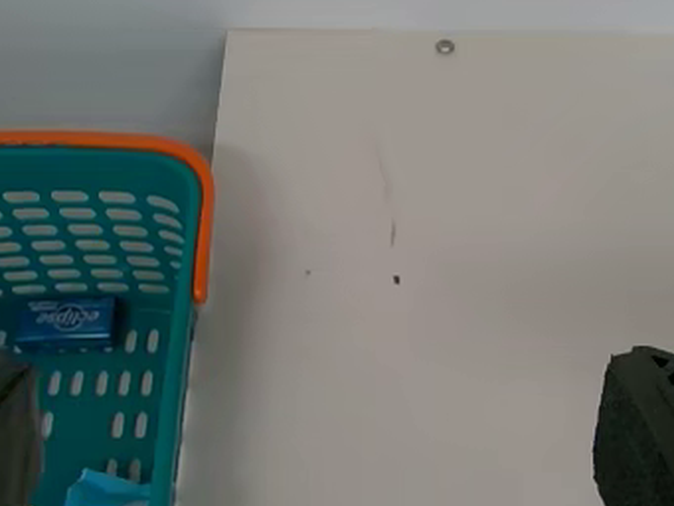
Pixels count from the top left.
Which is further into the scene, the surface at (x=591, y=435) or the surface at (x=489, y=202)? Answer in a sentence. The surface at (x=489, y=202) lies farther out.
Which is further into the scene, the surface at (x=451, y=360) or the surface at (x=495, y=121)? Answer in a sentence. The surface at (x=495, y=121) lies farther out.
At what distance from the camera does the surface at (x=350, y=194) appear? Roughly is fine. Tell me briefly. 533mm.
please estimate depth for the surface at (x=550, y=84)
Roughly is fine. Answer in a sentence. It's roughly 578mm from the lens.
